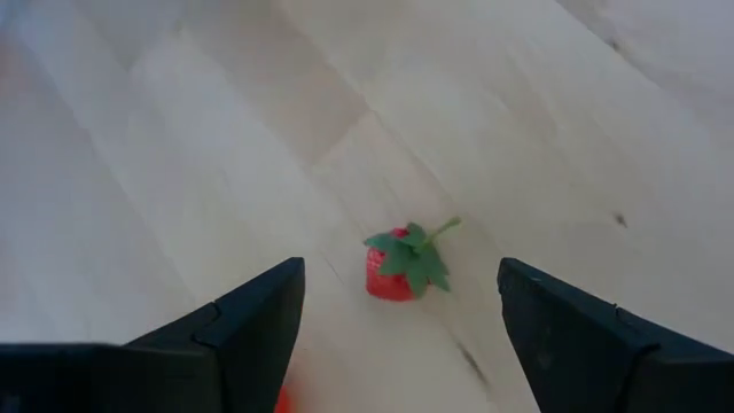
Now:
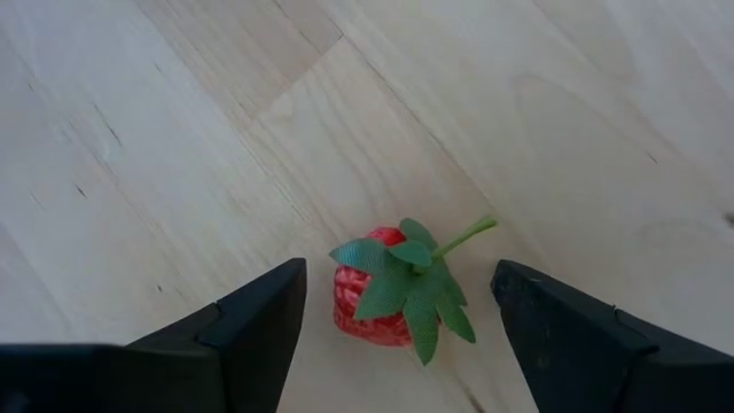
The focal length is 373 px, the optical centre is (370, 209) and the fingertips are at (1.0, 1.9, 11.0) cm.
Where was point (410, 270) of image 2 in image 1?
[411, 251]
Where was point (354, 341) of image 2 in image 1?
[377, 300]
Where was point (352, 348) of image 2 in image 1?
[374, 306]
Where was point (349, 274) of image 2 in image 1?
[375, 254]
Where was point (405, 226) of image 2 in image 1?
[409, 227]
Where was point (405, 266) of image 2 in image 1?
[408, 248]
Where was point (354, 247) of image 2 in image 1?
[378, 238]
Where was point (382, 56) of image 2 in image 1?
[395, 122]
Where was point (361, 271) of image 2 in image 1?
[382, 252]
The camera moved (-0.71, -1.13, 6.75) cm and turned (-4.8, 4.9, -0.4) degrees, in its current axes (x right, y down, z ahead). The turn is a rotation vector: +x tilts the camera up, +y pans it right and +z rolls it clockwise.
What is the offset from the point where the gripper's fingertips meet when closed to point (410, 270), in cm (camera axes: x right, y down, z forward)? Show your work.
Same point in image 1: (411, 251)
Lens distortion: small
Corrected for the turn = (411, 251) rotated by (4.8, -4.9, 0.4) degrees = (379, 220)
Parallax in y = 220 - 270 = -50 px
Pixels from centre = 220 - 209 = 11 px
Depth = (focal length * move down - pixels from centre * move ahead) / parallax = (373 * (-1.13) - 11 * 6.75) / (-50) = (-421.49 - 74.25) / (-50) = -495.74 / (-50) = 9.9 cm
Right of the camera = (x - centre x) * depth / focal length = (410 - 370) * 9.9 / 373 = 1.1 cm
Down from the camera = (y - centre y) * depth / focal length = (270 - 209) * 9.9 / 373 = 1.6 cm
From the fingertips = (right, down, depth) - fingertips = (1.1, 1.6, 9.9) - (1.0, 1.9, 11.0) = (0.1, -0.3, -1.1) cm
Between the fingers? yes
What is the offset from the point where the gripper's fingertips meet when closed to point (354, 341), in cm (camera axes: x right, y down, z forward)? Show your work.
Same point in image 1: (377, 300)
Lens distortion: small
Corrected for the turn = (377, 300) rotated by (4.8, -4.9, 0.4) degrees = (345, 268)
Parallax in y = 268 - 341 = -73 px
Pixels from centre = 268 - 209 = 59 px
Depth = (focal length * move down - pixels from centre * move ahead) / parallax = (373 * (-1.13) - 59 * 6.75) / (-73) = (-421.49 - 398.25) / (-73) = -819.74 / (-73) = 11.2 cm
Right of the camera = (x - centre x) * depth / focal length = (354 - 370) * 11.2 / 373 = -0.5 cm
Down from the camera = (y - centre y) * depth / focal length = (341 - 209) * 11.2 / 373 = 4.0 cm
From the fingertips = (right, down, depth) - fingertips = (-0.5, 4.0, 11.2) - (1.0, 1.9, 11.0) = (-1.5, 2.1, 0.2) cm
Between the fingers? no
